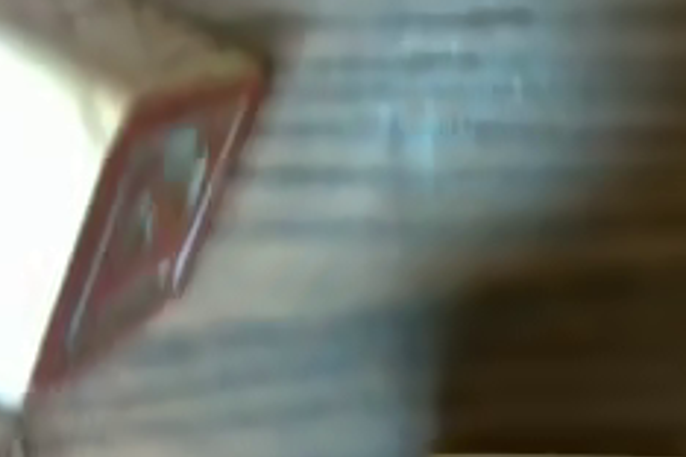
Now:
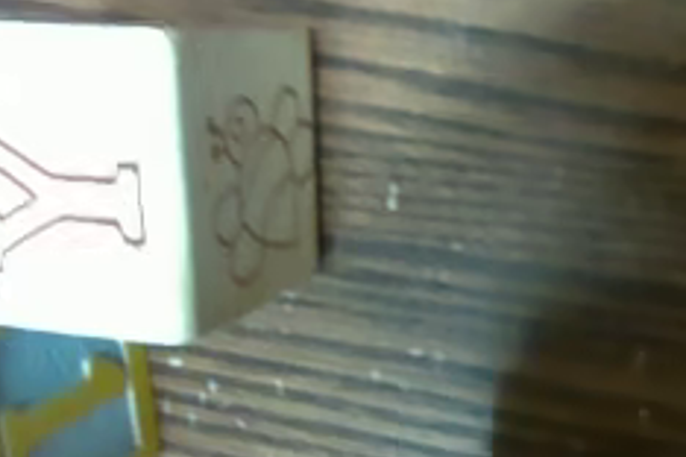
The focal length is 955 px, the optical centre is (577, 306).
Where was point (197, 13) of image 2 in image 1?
out of view
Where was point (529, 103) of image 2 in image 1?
out of view
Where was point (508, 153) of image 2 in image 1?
out of view
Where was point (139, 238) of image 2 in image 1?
out of view
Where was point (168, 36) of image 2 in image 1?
out of view
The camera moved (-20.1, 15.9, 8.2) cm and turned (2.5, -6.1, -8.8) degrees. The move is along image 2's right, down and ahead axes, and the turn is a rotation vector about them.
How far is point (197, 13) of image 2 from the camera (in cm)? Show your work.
Match in image 1: out of view, so can't triangulate
Depth by eye ≈ 11.5 cm
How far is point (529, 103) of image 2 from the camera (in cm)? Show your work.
Match in image 1: out of view, so can't triangulate
Depth by eye ≈ 10.9 cm
